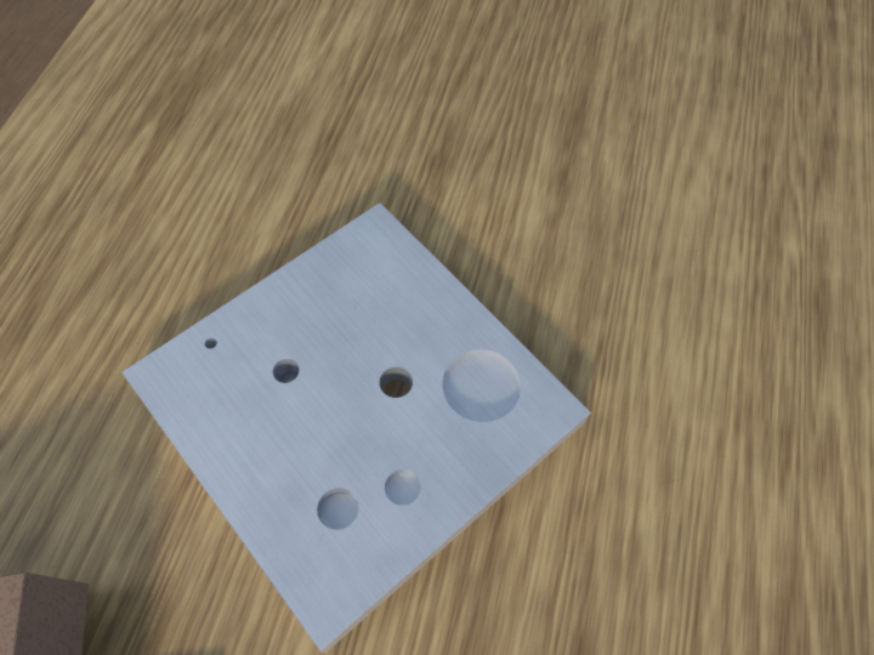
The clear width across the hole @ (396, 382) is 2cm.
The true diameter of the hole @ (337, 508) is 2cm.
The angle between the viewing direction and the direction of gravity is 27°.
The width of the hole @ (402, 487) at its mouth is 2cm.
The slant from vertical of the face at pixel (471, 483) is 90°.
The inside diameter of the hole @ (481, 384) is 5cm.
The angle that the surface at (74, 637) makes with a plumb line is 10°.
